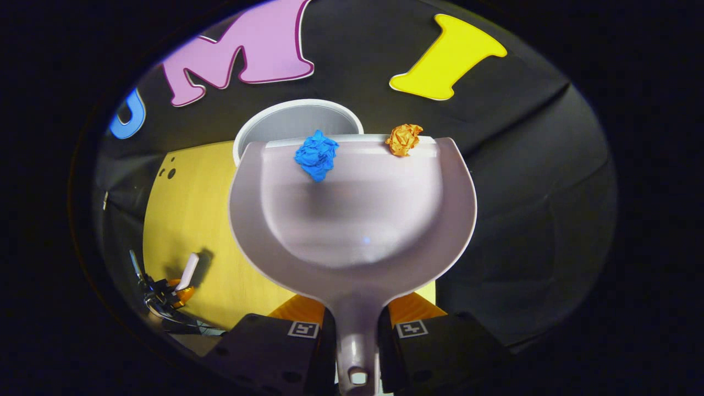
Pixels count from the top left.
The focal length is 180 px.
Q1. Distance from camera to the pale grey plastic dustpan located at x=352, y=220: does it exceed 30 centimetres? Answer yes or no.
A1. no

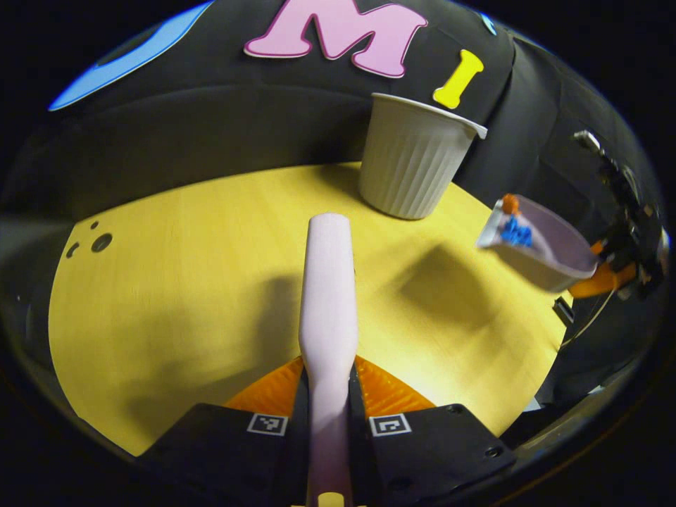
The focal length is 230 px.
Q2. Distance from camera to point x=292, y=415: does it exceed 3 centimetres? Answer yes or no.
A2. yes

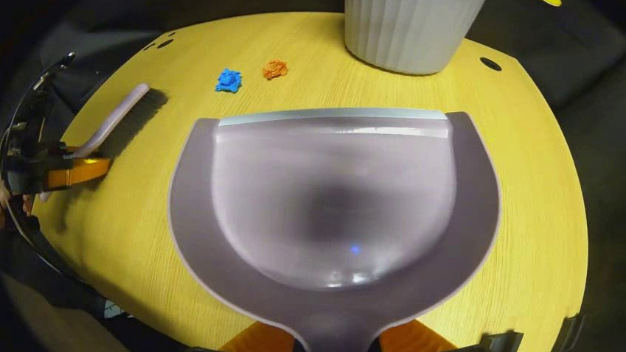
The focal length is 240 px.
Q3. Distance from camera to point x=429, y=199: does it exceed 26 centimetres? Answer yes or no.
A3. no

